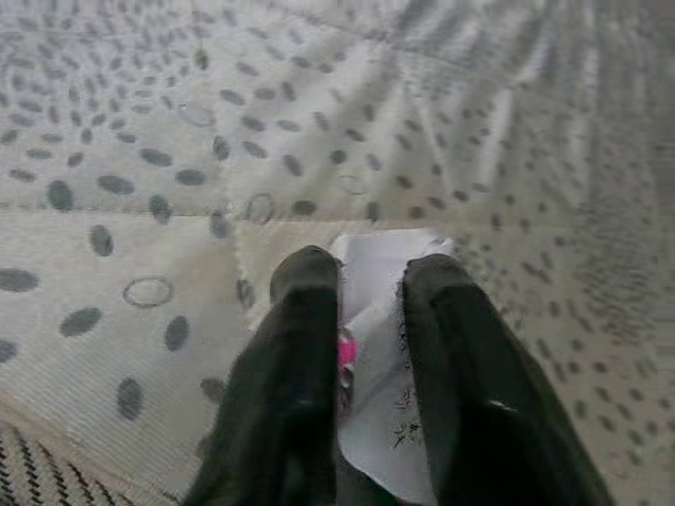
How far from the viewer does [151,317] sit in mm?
105

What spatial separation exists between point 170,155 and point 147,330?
0.173 feet

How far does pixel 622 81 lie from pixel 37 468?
49.5 cm

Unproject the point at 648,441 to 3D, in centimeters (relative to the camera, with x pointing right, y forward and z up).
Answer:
(13.3, 18.3, -8.1)

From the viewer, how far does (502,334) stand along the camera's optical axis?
6.8 centimetres

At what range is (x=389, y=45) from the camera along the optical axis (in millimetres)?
214

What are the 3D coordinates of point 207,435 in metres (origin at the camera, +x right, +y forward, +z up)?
(-0.030, 0.100, -0.043)

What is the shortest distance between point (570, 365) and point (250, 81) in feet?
0.56

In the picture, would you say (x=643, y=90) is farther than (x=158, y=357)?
Yes

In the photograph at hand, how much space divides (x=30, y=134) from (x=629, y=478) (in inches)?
9.13

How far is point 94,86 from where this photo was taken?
0.409ft

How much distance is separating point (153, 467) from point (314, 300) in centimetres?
5.1

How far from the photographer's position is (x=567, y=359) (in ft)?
0.59

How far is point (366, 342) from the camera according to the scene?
0.10 meters

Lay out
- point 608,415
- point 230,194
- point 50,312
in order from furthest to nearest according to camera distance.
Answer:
point 608,415 → point 230,194 → point 50,312

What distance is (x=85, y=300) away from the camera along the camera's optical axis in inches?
3.92

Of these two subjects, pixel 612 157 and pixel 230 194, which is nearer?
pixel 230 194

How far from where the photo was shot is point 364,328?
10.7 centimetres

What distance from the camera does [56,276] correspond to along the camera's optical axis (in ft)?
0.32

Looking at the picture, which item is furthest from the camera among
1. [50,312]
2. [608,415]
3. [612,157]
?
[612,157]

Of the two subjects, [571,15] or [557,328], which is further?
[571,15]

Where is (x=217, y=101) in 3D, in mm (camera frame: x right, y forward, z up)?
(-40, 144, 50)

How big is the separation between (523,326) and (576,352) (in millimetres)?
32
